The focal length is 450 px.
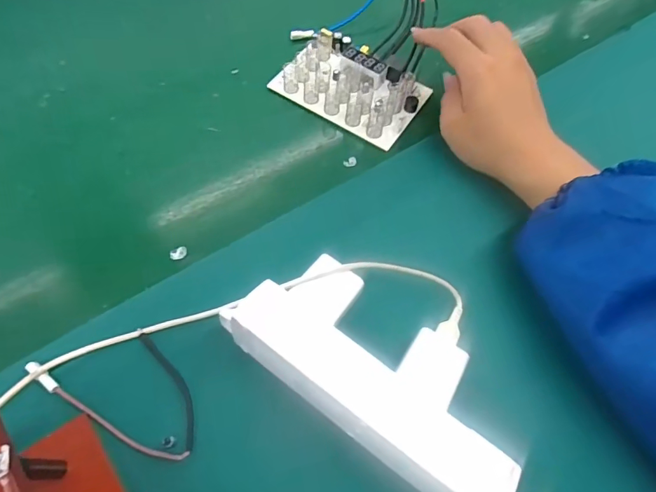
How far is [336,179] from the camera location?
377 millimetres

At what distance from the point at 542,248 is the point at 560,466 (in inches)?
5.54

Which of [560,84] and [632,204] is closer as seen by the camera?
[632,204]

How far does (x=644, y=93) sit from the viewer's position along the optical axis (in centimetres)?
54.1

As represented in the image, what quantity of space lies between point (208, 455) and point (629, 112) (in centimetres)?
61.5

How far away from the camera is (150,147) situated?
373 millimetres

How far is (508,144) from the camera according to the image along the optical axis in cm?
33.0

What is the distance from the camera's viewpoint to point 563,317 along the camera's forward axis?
0.927 ft

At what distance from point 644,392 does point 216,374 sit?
9.84 inches

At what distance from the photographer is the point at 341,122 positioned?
1.297 ft

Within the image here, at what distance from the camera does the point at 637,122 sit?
56.8 cm

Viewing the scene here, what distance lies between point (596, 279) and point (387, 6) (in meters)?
0.315

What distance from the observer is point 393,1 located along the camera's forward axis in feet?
1.413

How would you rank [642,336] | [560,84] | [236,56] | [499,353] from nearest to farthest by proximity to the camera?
[642,336] < [499,353] < [236,56] < [560,84]

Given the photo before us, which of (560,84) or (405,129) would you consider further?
(560,84)

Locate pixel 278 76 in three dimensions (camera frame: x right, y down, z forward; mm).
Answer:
(-46, -155, 412)

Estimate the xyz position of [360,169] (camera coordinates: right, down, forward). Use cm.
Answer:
(2.8, -6.5, 38.1)

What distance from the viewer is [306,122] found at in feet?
1.305

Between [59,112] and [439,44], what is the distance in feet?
1.046

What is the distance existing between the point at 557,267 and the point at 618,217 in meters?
0.045

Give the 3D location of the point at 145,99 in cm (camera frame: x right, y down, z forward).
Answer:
(-16.2, -13.0, 39.9)

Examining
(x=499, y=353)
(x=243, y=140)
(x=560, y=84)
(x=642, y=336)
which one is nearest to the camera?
(x=642, y=336)
